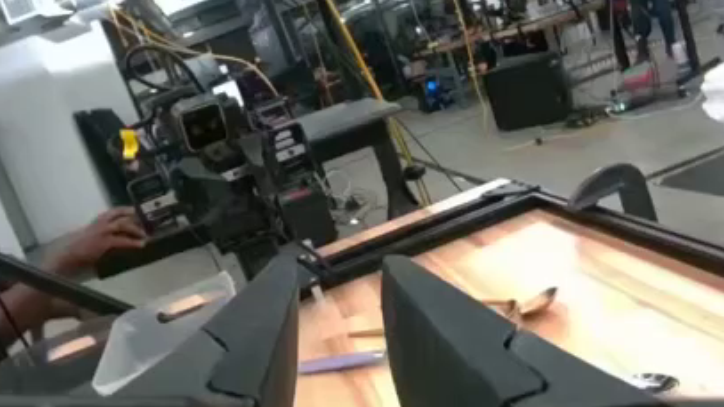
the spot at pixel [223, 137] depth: 58 cm.
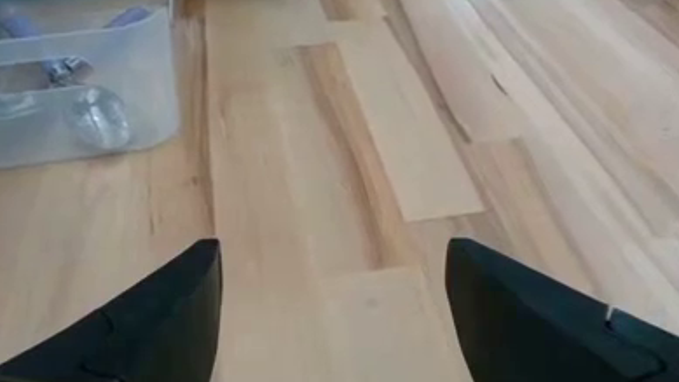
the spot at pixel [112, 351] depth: 6 cm.
